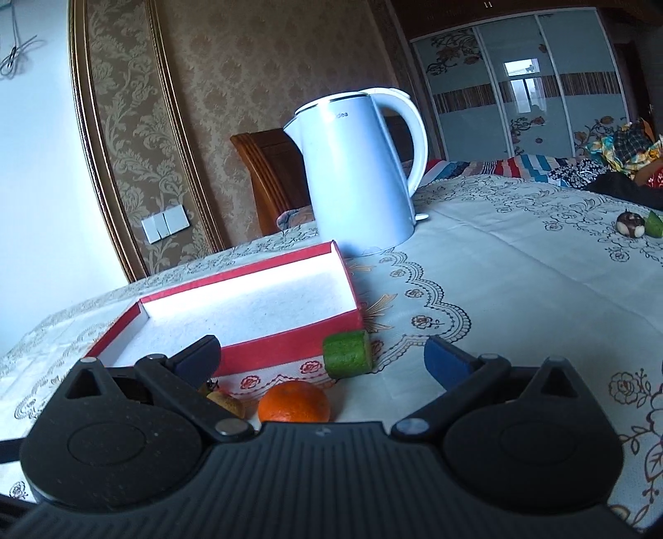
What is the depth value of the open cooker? No open cooker in view, so I can't say.
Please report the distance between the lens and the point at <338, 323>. Roughly 23.7 cm
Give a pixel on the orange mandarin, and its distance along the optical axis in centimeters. <294, 402>, 16.5 cm
